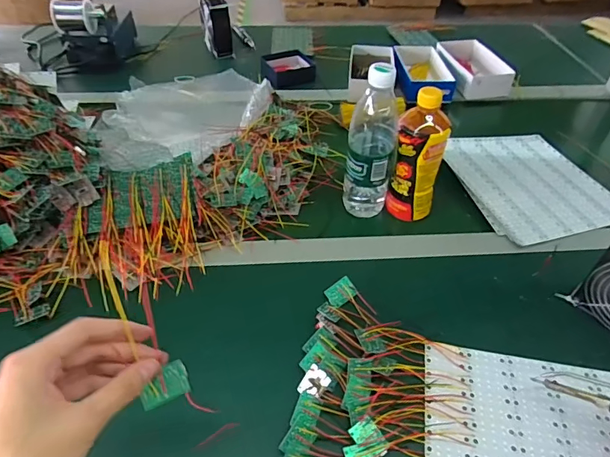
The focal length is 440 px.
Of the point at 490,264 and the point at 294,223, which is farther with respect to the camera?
the point at 294,223

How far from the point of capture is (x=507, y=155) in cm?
77.7

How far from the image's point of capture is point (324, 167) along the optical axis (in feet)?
2.486

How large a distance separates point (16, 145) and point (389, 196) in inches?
20.10

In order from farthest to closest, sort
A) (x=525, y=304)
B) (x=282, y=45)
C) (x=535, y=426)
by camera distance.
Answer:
(x=282, y=45)
(x=525, y=304)
(x=535, y=426)

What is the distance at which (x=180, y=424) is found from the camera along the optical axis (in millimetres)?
483

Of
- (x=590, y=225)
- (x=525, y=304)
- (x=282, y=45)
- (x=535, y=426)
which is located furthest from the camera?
(x=282, y=45)

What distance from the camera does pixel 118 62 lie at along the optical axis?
103.3cm

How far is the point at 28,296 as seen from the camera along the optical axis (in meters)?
0.536

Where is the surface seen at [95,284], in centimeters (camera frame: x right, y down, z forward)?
(-25.7, 6.9, 54.6)

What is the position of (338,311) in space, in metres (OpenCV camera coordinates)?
(0.040, 0.101, 0.533)

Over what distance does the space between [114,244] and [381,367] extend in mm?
358

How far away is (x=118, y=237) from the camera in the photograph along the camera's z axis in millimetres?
567

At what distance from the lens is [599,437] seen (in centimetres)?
44.0

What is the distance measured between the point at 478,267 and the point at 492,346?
0.111 meters

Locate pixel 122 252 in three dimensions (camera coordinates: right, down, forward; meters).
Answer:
(-0.229, 0.030, 0.561)

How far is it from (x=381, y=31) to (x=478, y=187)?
0.686 m

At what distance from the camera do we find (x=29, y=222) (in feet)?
1.812

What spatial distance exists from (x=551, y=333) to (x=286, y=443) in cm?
35.8

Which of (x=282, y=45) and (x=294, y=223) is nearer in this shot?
(x=294, y=223)

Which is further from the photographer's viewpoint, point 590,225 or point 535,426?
point 590,225

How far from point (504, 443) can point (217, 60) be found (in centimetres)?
100.1

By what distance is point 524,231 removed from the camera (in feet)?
2.047
